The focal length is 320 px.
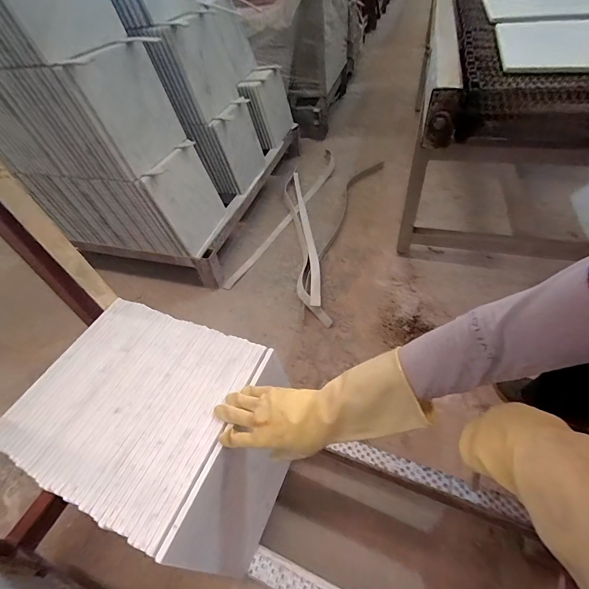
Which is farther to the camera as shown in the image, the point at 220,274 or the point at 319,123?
the point at 319,123

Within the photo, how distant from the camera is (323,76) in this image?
191.9 cm

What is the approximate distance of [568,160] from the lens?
87.8cm

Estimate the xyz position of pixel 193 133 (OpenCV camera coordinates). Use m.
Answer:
(-0.382, -0.606, 1.224)

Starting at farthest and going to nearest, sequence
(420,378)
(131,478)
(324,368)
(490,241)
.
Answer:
(490,241) > (324,368) > (131,478) > (420,378)

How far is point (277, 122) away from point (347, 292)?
42.50 inches

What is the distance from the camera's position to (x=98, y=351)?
1.906 feet

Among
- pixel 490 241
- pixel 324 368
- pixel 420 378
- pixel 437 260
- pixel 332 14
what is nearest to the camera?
pixel 420 378

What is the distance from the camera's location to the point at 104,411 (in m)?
0.503

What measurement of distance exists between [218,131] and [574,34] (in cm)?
109.7

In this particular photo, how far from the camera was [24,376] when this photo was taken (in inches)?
43.29

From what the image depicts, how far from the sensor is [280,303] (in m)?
1.213

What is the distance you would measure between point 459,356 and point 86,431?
521 millimetres

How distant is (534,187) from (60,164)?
1.826 m

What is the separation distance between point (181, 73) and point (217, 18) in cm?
48.5

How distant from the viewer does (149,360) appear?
21.96 inches

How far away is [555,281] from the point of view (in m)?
0.266

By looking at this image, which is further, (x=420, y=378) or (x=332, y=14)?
(x=332, y=14)

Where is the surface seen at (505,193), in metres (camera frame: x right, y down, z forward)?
(0.930, -0.447, 1.419)

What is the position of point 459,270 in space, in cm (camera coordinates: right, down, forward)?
(65.2, -9.3, 126.9)

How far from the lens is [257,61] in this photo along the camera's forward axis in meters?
1.691

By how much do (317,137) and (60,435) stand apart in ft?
6.578
